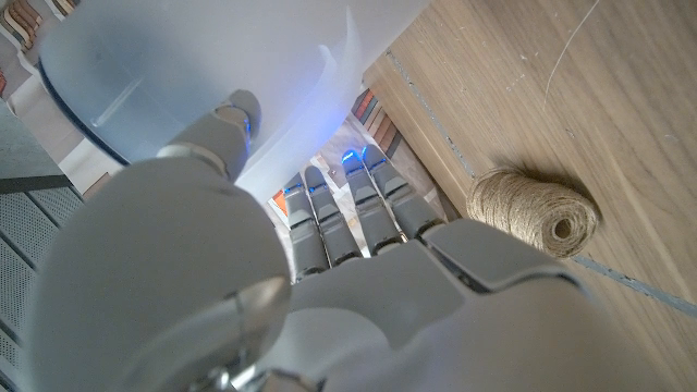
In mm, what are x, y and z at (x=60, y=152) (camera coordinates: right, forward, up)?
(-817, 706, 129)

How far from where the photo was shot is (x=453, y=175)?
52.0 cm

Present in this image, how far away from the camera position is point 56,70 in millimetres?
134

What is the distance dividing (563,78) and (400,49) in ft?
0.780

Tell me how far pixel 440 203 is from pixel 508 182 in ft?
1.324

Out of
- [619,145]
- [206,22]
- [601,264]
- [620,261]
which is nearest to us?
[206,22]

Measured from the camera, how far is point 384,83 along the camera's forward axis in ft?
1.715

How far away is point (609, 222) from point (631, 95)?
132 millimetres

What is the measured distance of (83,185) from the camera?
71.1cm

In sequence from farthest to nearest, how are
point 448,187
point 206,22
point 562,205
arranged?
1. point 448,187
2. point 562,205
3. point 206,22

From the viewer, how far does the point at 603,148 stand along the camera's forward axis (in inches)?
7.33

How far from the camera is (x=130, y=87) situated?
0.452ft

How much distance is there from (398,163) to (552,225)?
1.473ft

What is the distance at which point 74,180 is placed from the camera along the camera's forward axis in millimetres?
711

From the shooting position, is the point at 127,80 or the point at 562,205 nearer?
the point at 127,80

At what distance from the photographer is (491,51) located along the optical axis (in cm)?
21.9

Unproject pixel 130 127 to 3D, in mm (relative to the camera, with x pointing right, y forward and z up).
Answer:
(-123, 141, 39)

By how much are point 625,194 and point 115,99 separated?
0.363 meters

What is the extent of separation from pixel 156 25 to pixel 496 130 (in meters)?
0.322

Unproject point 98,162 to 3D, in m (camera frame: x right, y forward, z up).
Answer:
(-0.704, 0.702, 0.103)

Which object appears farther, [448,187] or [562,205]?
[448,187]

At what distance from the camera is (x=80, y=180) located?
27.97 inches

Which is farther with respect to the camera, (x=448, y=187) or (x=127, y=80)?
(x=448, y=187)
